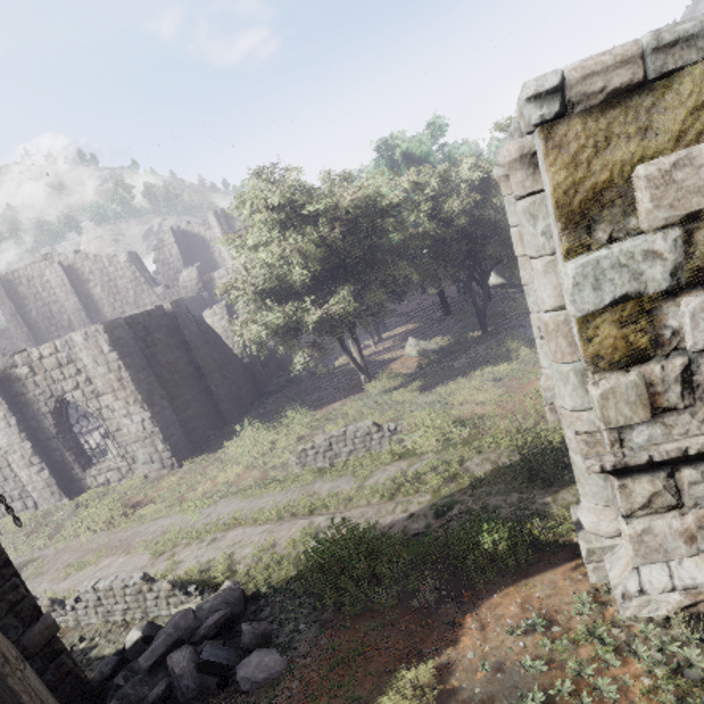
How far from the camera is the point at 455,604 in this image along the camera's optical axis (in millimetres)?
6914

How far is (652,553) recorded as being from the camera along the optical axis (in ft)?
18.0

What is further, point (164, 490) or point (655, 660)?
point (164, 490)

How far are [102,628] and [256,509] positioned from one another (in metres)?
4.02

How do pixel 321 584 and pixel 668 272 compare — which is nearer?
pixel 668 272

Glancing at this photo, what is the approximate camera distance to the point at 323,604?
26.9 feet

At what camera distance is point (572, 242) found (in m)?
4.83

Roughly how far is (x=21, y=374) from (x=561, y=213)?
20.7m

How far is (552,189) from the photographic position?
15.7ft

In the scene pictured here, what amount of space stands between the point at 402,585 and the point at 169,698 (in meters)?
3.80

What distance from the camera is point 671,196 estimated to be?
4.48 m

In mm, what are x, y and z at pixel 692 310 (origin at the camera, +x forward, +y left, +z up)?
(4676, -3282, 395)

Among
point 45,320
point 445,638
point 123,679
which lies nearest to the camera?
point 445,638

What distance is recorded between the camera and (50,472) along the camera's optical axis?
20.5 meters

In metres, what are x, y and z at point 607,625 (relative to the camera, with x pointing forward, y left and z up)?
(5.60, -3.13, -3.34)

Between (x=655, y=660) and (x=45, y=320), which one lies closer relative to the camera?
(x=655, y=660)

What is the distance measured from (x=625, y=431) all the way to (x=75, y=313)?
42508 mm

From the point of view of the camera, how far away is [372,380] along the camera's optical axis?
21.9 m

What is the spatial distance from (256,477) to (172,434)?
5.74 m

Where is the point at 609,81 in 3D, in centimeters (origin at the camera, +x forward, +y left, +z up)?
(440, -220, 226)

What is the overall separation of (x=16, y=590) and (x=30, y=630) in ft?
1.99

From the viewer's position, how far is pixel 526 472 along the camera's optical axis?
9218 mm

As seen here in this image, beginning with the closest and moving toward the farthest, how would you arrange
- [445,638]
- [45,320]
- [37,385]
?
[445,638]
[37,385]
[45,320]
